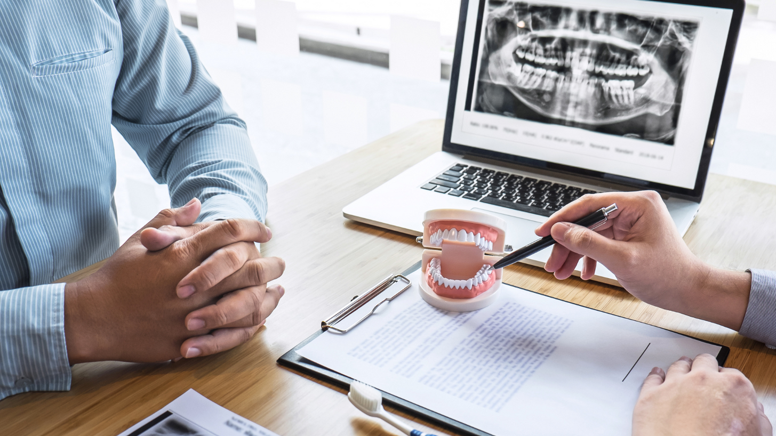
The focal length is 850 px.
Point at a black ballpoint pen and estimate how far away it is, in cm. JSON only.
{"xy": [549, 240], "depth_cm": 77.0}
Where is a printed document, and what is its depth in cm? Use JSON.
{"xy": [513, 369], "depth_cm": 69.6}
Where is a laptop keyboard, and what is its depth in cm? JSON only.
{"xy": [504, 188], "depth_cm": 99.7}
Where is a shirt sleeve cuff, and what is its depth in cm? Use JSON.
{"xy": [17, 342], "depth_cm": 65.7}
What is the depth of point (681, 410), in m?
0.623
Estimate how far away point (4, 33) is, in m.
0.812
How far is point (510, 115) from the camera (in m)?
1.053
